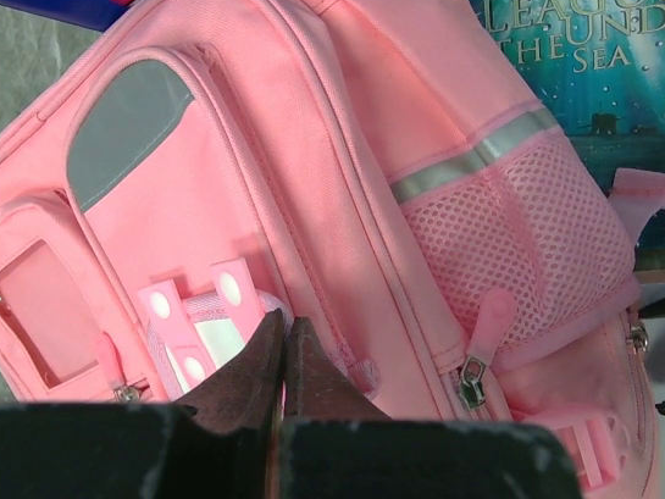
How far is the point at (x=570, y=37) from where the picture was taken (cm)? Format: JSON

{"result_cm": 25.4}

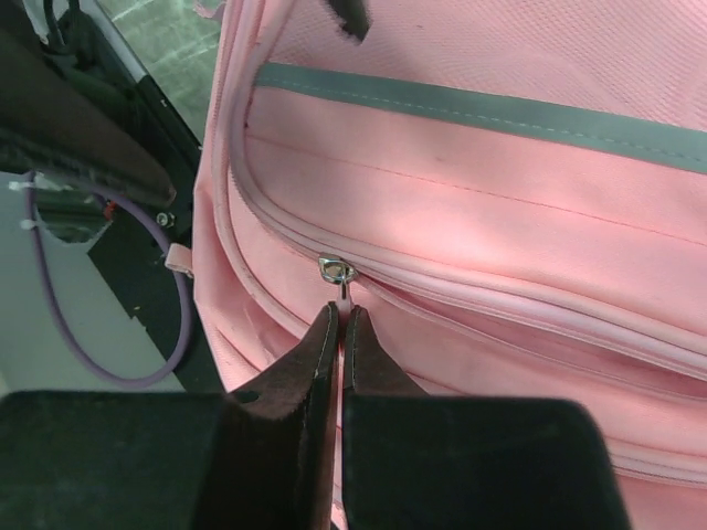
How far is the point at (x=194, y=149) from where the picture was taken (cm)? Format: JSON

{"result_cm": 31.1}

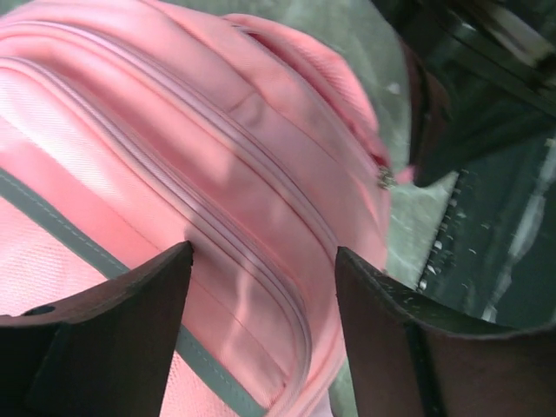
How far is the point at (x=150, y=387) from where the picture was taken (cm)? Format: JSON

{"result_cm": 10.2}

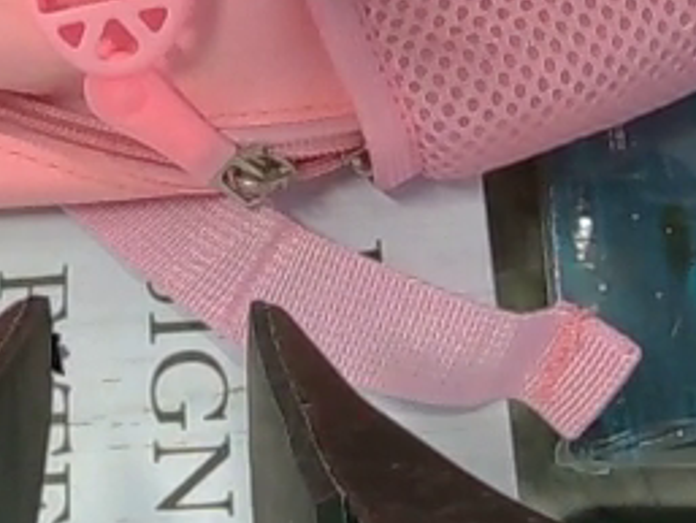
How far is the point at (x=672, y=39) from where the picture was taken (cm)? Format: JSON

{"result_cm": 19.4}

